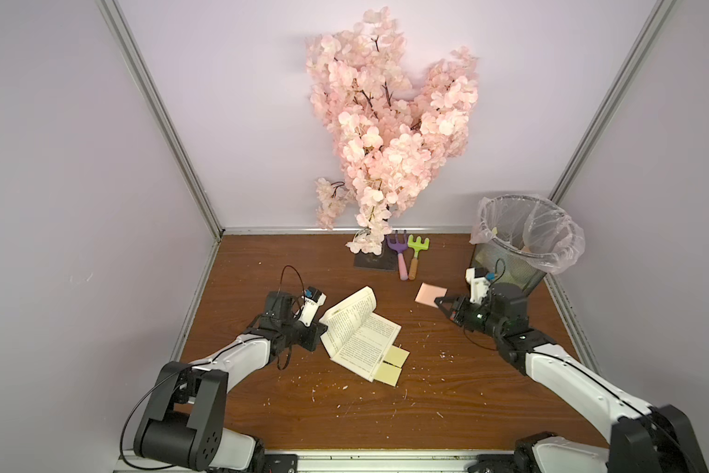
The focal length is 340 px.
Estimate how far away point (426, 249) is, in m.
1.175
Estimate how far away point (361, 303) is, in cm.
93.5
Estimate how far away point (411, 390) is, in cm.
86.9
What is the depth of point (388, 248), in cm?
117.4
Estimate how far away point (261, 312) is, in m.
0.727
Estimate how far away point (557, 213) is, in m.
0.905
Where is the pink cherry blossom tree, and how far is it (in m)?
(383, 144), 0.674 m
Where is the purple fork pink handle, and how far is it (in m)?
(398, 246), 1.184 m
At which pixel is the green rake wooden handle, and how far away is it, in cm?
(417, 245), 117.8 cm
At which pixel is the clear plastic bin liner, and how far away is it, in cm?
(534, 229), 95.7 cm
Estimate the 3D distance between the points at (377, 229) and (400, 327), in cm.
33.9
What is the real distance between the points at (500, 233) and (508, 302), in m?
0.447
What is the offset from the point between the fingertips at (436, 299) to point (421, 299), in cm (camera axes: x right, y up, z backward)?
-3.2, -0.3, -3.4
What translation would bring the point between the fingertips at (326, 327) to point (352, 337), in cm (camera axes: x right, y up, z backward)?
7.1, -3.5, -3.6
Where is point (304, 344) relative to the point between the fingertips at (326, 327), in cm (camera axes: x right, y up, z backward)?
-4.8, -2.3, 8.8
